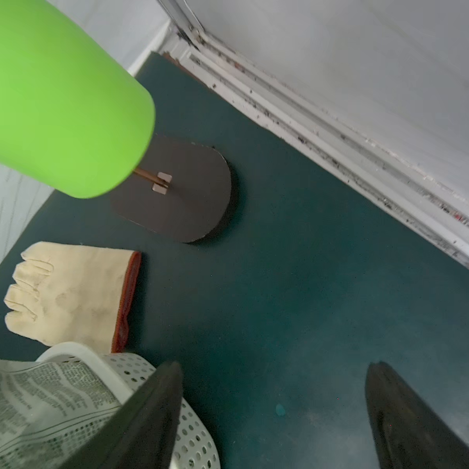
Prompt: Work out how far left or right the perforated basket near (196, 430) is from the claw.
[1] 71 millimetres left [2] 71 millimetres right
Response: [1] 71 millimetres left

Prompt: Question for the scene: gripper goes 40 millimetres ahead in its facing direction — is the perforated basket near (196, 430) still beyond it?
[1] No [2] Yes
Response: [2] Yes

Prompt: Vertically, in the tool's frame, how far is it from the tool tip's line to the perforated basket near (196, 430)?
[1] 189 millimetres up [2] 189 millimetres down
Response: [2] 189 millimetres down

